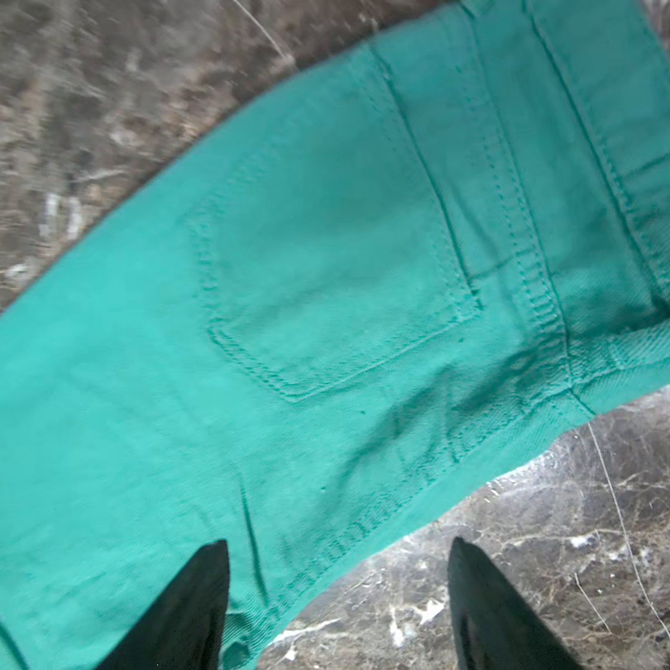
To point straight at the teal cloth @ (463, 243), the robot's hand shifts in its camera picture up.
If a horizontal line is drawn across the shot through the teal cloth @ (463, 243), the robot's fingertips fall below it.
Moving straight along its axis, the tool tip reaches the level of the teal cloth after 13 cm.
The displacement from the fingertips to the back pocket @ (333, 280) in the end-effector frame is 0 cm left, 2 cm up and 14 cm forward.
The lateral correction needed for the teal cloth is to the right.
